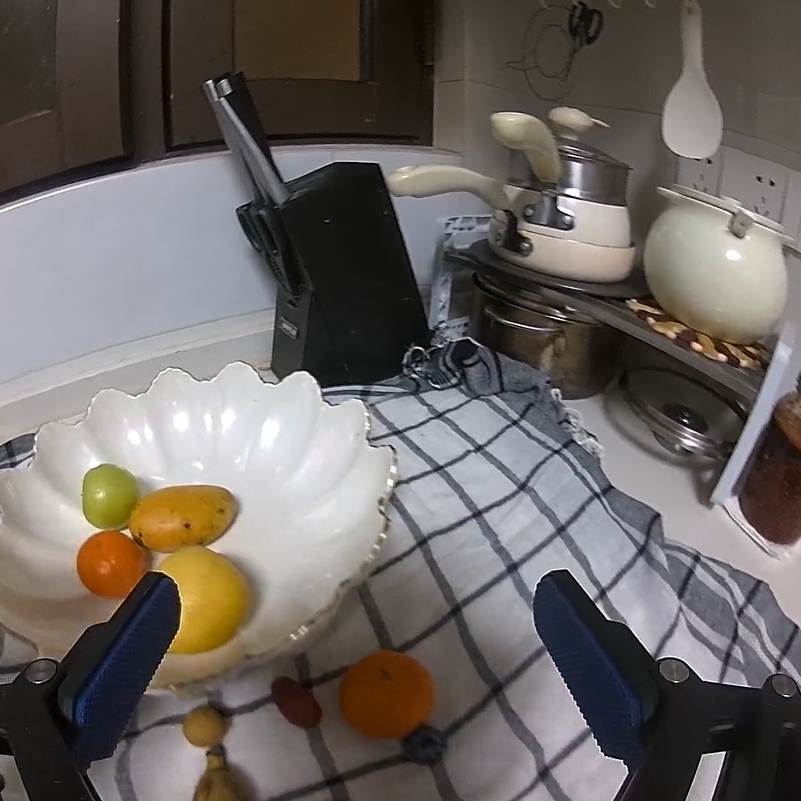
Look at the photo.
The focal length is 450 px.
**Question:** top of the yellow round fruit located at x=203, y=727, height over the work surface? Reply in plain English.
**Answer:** The top of the yellow round fruit located at x=203, y=727 is 1.7 centimeters above the work surface.

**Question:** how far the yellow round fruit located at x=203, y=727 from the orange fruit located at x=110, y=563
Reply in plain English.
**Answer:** The vector from the yellow round fruit located at x=203, y=727 to the orange fruit located at x=110, y=563 has a length of 11.5 centimeters.

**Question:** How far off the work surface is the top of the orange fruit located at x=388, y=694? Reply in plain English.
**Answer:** The top of the orange fruit located at x=388, y=694 is 3.6 centimeters above the work surface.

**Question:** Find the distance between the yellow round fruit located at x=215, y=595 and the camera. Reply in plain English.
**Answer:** The yellow round fruit located at x=215, y=595 lies at roughly 21.6 centimeters from the camera.

